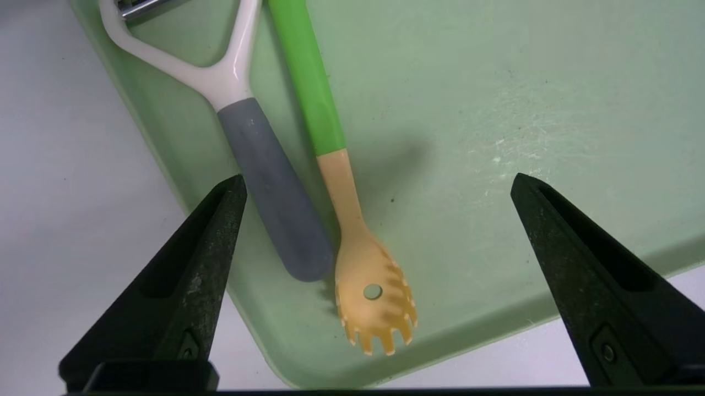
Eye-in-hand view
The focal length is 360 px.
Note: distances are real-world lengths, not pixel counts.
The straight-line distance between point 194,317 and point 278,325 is 0.119 meters.
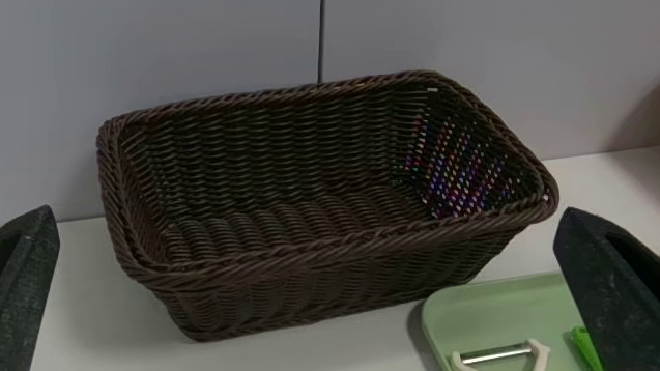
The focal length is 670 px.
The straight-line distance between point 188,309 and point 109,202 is 0.087 meters.
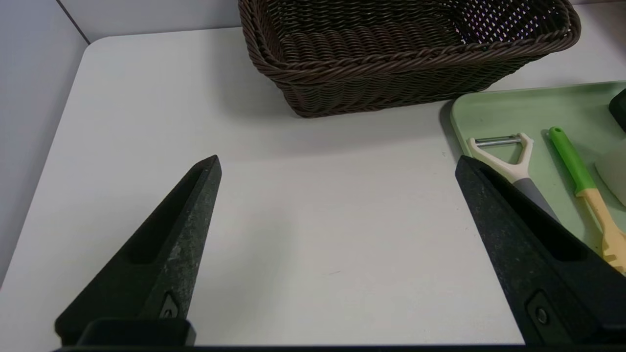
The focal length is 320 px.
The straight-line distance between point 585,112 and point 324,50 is 0.305 meters.
